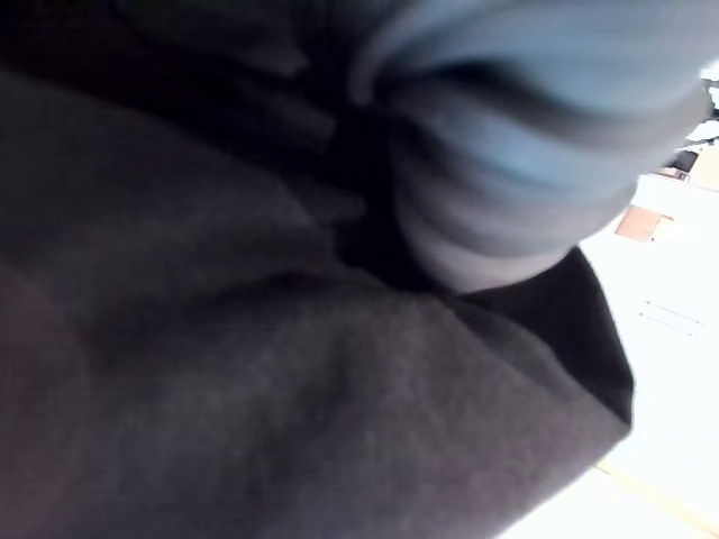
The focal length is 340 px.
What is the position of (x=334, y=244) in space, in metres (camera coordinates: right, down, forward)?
(-0.008, -0.008, 0.075)

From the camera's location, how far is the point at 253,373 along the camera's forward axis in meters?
0.078

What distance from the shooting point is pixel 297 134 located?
0.272 ft

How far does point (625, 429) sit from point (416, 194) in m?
0.063

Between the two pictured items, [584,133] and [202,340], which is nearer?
[584,133]

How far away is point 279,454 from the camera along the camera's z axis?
2.88 inches

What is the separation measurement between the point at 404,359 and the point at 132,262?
7.2 cm

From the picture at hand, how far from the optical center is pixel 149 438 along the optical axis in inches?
2.73

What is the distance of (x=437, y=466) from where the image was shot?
7.6 cm

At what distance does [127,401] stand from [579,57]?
0.097 meters

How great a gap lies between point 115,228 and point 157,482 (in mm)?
60

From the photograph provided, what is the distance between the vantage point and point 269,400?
78 mm

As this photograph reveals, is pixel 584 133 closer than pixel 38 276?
Yes

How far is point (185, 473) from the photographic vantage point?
0.226ft

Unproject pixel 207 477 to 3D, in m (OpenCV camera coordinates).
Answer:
(-0.033, 0.040, 0.069)

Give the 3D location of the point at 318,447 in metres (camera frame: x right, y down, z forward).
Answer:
(-0.011, 0.036, 0.074)

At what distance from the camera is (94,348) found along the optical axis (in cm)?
7.7

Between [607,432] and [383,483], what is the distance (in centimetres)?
4.6

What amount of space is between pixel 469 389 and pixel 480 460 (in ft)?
0.038

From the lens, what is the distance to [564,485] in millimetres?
60

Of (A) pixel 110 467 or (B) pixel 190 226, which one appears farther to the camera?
(B) pixel 190 226
